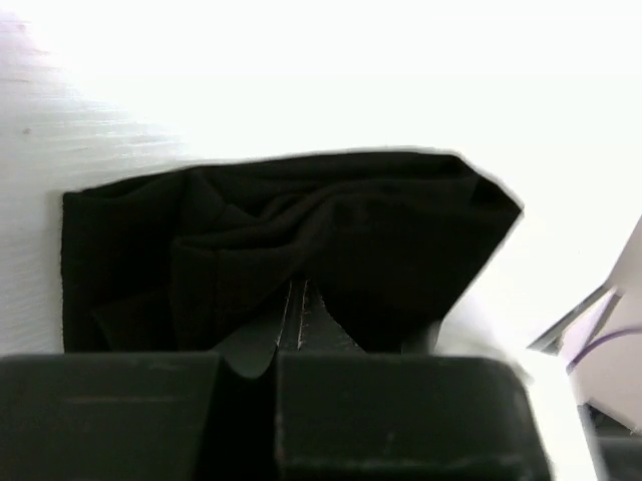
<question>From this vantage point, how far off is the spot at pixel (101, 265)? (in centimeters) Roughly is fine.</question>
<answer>Close to 10 centimeters.</answer>
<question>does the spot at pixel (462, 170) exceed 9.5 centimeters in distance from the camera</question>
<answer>Yes.</answer>
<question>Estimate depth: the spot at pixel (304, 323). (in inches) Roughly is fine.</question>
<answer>I'd say 4 inches.</answer>
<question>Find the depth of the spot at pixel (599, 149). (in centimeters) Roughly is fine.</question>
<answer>Depth: 32 centimeters.</answer>
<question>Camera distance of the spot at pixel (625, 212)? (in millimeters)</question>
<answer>479 millimeters from the camera.</answer>
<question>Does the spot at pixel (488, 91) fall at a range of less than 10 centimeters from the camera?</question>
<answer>No.</answer>
